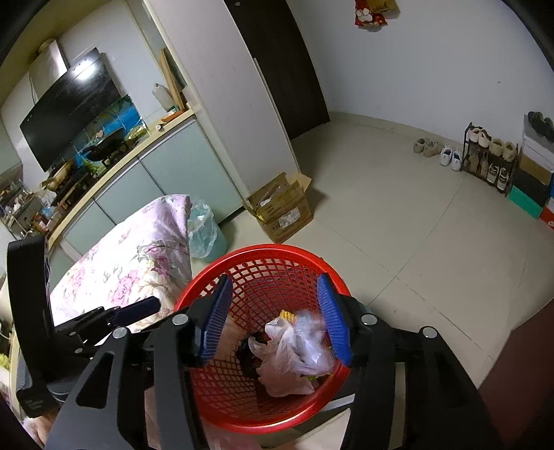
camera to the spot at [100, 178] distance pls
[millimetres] 890 mm
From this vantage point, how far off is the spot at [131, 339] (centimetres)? 6.2 cm
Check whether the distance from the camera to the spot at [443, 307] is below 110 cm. Yes
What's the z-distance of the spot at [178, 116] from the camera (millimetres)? 948 mm
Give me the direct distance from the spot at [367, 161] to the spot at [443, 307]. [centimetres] 109.9 cm
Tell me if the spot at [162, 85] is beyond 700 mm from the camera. Yes
